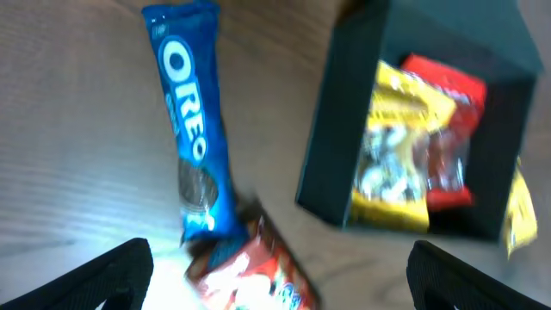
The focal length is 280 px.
**To bring the camera into contact with one of the glossy blue packet @ 182,25 or the red packet @ 460,85, which needs more travel?**
The red packet.

**Seen from the camera, which direction should I sweep my arm to get from the glossy blue packet @ 182,25 over to the red packet @ 460,85: left or right?**
Right.

**When pixel columns are numbered from the left, which object has the smaller column index, the glossy blue packet @ 182,25 or the red packet @ 460,85?**
The glossy blue packet.

**In top-left-origin pixel coordinates, is the y of the glossy blue packet @ 182,25 minus the y of the red packet @ 460,85 positive or negative?**
Negative.

